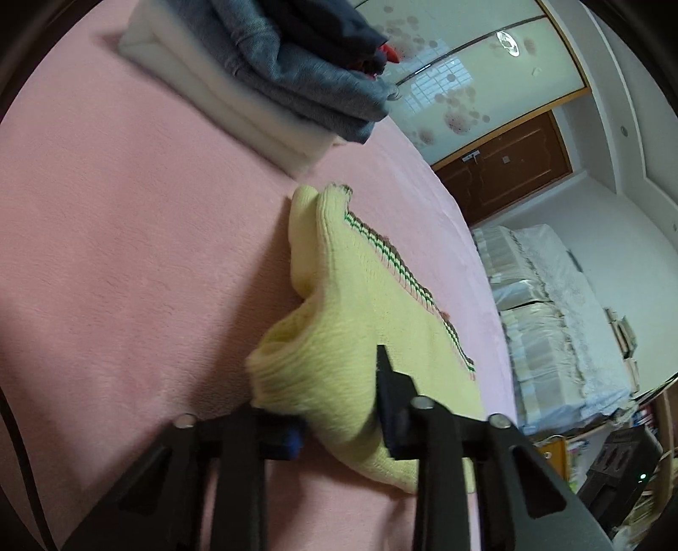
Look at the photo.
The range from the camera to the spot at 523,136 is one hundred eighty centimetres.
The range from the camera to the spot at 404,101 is one hundred forty-nine centimetres.
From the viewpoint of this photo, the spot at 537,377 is ninety-one centimetres away.
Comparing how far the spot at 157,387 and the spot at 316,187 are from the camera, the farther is the spot at 316,187.
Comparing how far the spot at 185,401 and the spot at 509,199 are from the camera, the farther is the spot at 509,199.
